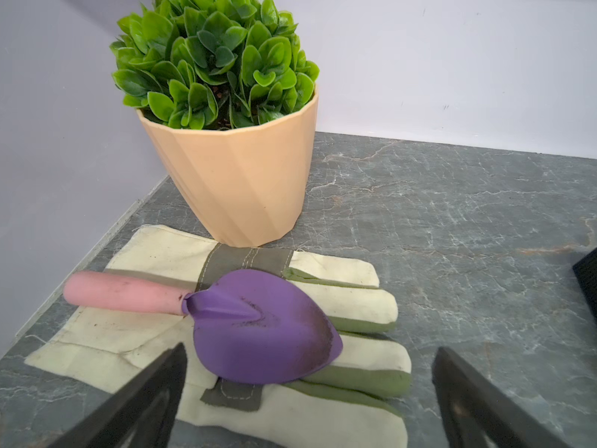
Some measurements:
If objects are stored in an array ordered by image column, with index 0 at the left, which gets the last index: the potted plant or the work glove?
the work glove
Were the potted plant moved across to the gripper's other side, would it appear left of the gripper in the image?
no
